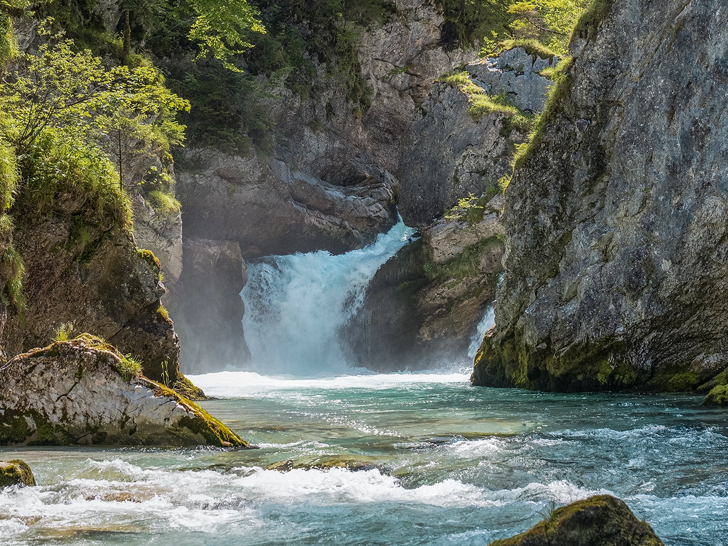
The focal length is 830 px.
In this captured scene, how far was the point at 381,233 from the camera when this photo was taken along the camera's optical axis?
36271 mm

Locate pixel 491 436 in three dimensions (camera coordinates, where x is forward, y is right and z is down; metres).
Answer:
(12.82, 1.88, 2.48)

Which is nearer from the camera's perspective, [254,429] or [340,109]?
[254,429]

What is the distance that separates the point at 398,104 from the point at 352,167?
165 inches

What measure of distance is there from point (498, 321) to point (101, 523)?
63.5ft

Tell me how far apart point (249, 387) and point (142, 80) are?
9881 mm

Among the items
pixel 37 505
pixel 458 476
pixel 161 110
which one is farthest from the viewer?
pixel 161 110

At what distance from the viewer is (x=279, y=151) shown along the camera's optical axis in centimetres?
3496

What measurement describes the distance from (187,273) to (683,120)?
18.7 meters

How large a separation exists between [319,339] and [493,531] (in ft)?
86.8

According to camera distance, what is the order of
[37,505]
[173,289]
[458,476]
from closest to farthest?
[37,505]
[458,476]
[173,289]

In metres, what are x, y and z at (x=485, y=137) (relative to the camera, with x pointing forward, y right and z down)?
(34.83, 4.78, -5.44)

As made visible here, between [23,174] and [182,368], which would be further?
[182,368]

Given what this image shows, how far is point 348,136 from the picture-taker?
37.6 metres

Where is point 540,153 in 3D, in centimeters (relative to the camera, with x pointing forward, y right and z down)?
(2464, 489, -337)

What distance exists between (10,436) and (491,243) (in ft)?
74.3

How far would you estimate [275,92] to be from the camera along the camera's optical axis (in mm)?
33511

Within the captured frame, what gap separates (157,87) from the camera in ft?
64.5

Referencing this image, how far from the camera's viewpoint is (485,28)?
41935 millimetres

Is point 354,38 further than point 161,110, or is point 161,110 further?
point 354,38

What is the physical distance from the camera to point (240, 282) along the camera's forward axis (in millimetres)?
33169

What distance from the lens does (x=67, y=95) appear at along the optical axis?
17.8 m

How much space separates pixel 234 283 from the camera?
1303 inches
